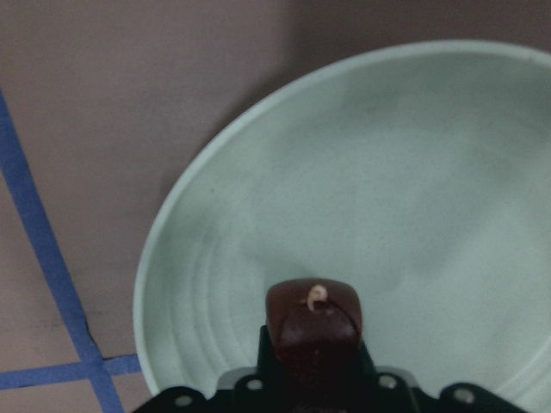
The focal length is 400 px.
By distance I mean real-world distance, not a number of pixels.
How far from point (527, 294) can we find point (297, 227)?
102 millimetres

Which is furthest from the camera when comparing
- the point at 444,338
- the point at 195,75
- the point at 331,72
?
the point at 444,338

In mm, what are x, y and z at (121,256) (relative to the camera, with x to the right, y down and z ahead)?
(-62, 20, 157)

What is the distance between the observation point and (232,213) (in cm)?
14.5

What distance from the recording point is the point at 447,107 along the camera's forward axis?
5.22 inches

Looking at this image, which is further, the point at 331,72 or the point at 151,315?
the point at 151,315

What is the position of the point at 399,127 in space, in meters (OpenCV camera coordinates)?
(0.041, -0.027, 0.137)

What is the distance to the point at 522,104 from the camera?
128mm

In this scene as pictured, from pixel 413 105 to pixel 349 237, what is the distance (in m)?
0.053

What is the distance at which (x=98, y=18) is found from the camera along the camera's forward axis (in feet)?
0.409

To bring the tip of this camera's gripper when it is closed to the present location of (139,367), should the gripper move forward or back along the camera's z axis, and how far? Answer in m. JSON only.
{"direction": "forward", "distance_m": 0.019}

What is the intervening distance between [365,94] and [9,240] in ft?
0.466

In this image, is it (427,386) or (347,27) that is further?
(427,386)

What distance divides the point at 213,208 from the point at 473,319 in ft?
0.395

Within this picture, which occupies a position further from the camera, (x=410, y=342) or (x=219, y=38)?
(x=410, y=342)

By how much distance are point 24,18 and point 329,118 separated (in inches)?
3.97

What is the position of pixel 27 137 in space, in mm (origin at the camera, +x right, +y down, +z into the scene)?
(-87, -24, 138)

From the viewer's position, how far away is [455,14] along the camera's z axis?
0.127m

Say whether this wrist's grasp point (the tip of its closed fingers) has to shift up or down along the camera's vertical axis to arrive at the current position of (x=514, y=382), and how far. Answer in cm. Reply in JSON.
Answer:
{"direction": "down", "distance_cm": 2.2}

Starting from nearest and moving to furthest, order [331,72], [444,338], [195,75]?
[331,72]
[195,75]
[444,338]

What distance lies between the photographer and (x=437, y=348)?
0.175 m

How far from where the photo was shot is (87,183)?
14.5 centimetres

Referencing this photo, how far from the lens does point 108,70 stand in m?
0.131

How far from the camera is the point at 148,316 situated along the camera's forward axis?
142 millimetres

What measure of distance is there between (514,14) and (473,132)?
0.128 feet

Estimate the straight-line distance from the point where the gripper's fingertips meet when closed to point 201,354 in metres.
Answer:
0.044

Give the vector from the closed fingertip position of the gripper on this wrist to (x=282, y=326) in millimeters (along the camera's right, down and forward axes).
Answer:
(-11, -20, -32)
